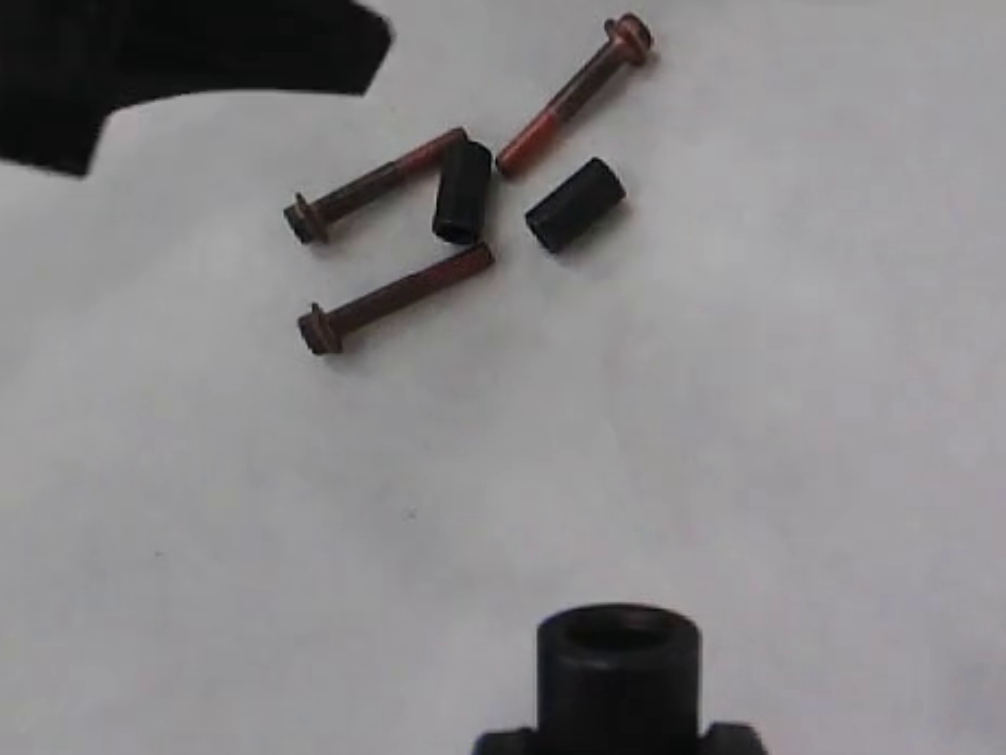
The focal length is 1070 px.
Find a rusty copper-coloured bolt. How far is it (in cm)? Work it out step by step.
Pixel: (313, 219)
Edges: (290, 227), (436, 165)
Apparent size = √((436 - 290)² + (227 - 165)²) = 159 px
True size ≈ 6.0 cm
Depth = focal length × true size / apparent size = 1070 × 6.0 / 159 = 40.4 cm
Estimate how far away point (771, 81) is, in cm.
40.1
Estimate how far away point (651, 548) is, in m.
0.36
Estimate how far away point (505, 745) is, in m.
0.11
